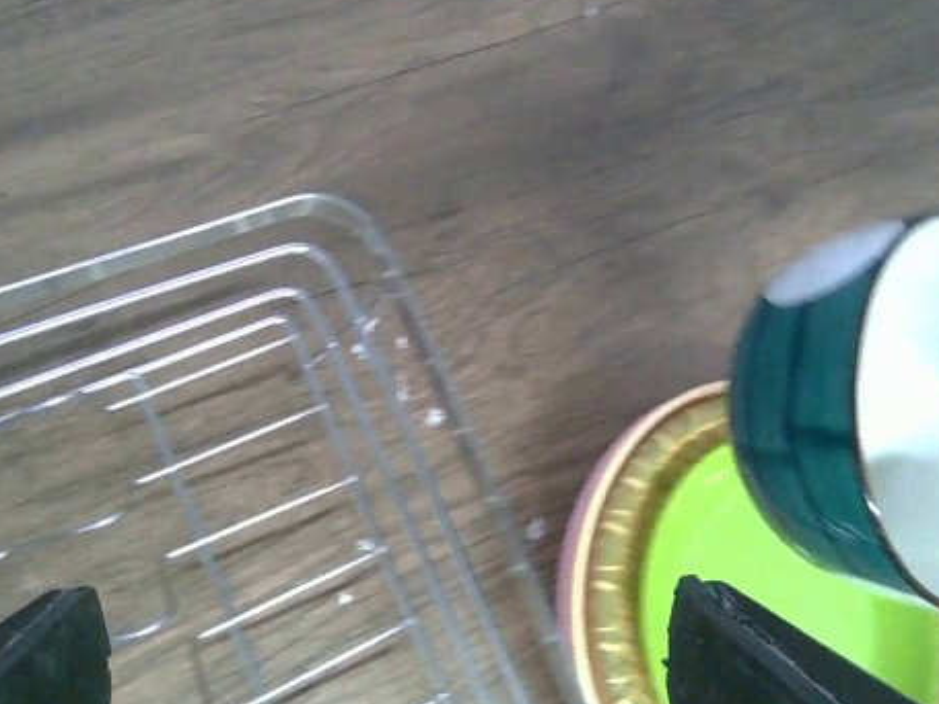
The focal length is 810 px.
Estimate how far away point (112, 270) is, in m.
0.341
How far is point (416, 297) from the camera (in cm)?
37.0
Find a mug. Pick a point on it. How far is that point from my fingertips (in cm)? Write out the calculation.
Where the fingertips would meet: pixel (388, 632), depth ≈ 9.5 cm
Mug: pixel (839, 418), depth ≈ 20.6 cm
Forward = object depth − fingertip depth = 20.6 − 9.5 = 11.1 cm
Right of the fingertips ≈ 11.7 cm
Down from the fingertips ≈ -1.4 cm
Straight-line distance = √(forward² + right² + down²) = √(11.1² + 11.7² + (-1.4)²) = 16.2 cm
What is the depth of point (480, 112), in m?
0.401
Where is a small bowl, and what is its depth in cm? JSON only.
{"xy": [666, 511], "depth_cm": 32.5}
